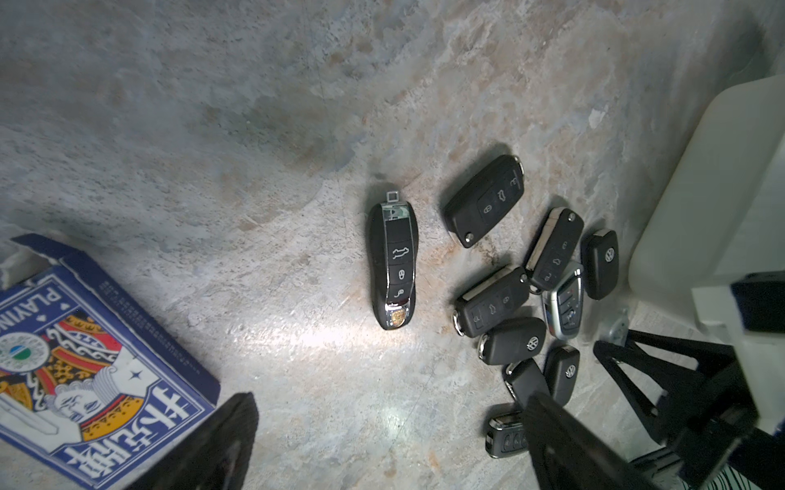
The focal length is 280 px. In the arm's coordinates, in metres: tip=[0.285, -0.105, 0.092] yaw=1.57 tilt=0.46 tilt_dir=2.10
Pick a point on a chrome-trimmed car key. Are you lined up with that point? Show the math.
Chrome-trimmed car key: pixel (393, 237)
Where the gripper would land: (334, 302)
Gap right in the image: about 0.031 m
Gap up in the image: about 0.040 m
Image right, in the arm's axes = (cos(yaw), sin(yaw)) = (cos(1.57), sin(1.57)) = (0.001, 1.000)
Image up, in the arm's axes = (-sin(yaw), cos(yaw)) = (-1.000, 0.001)
Move = gap right * image right + gap up * image up = 0.031 * (0.001, 1.000) + 0.040 * (-1.000, 0.001) = (-0.040, 0.031) m
New position = tip + move = (0.285, -0.105) + (-0.040, 0.031) = (0.245, -0.074) m
Length of the move = sqrt((-0.040)^2 + 0.031^2) = 0.051 m
Lined up (within 0.02 m)? 0.051 >= 0.02, so no
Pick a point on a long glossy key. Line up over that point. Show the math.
Long glossy key: pixel (562, 228)
Where the gripper would land: (334, 302)
Gap right in the image: about 0.178 m
Gap up in the image: about 0.033 m
Image right, in the arm's axes = (cos(yaw), sin(yaw)) = (cos(1.57), sin(1.57)) = (0.001, 1.000)
Image up, in the arm's axes = (-sin(yaw), cos(yaw)) = (-1.000, 0.001)
Move = gap right * image right + gap up * image up = 0.178 * (0.001, 1.000) + 0.033 * (-1.000, 0.001) = (-0.033, 0.178) m
New position = tip + move = (0.285, -0.105) + (-0.033, 0.178) = (0.252, 0.073) m
Length of the move = sqrt((-0.033)^2 + 0.178^2) = 0.181 m
Lined up before moving (within 0.02 m)? 0.181 >= 0.02, so no
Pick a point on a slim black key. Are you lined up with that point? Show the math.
Slim black key: pixel (492, 192)
Where the gripper would land: (334, 302)
Gap right in the image: about 0.100 m
Gap up in the image: about 0.061 m
Image right, in the arm's axes = (cos(yaw), sin(yaw)) = (cos(1.57), sin(1.57)) = (0.001, 1.000)
Image up, in the arm's axes = (-sin(yaw), cos(yaw)) = (-1.000, 0.001)
Move = gap right * image right + gap up * image up = 0.100 * (0.001, 1.000) + 0.061 * (-1.000, 0.001) = (-0.061, 0.100) m
New position = tip + move = (0.285, -0.105) + (-0.061, 0.100) = (0.224, -0.005) m
Length of the move = sqrt((-0.061)^2 + 0.100^2) = 0.117 m
Lined up (within 0.02 m)? 0.117 >= 0.02, so no
